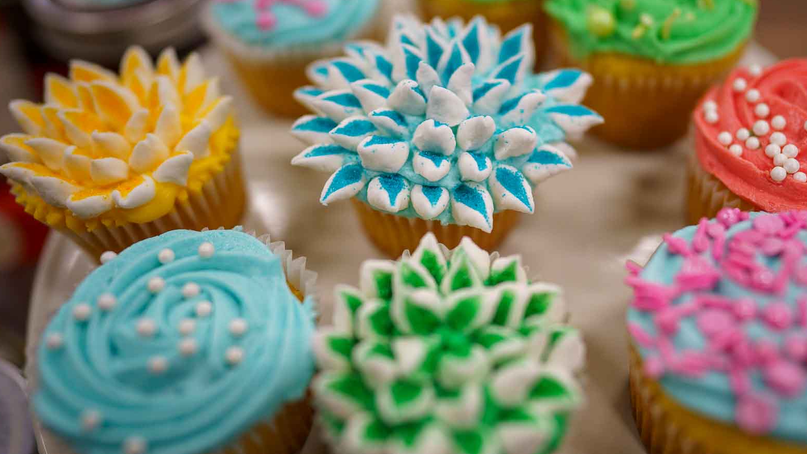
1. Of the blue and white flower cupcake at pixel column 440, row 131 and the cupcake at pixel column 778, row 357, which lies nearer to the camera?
the cupcake
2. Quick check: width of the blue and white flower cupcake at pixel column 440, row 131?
84 mm
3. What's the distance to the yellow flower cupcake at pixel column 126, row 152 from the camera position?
252 mm
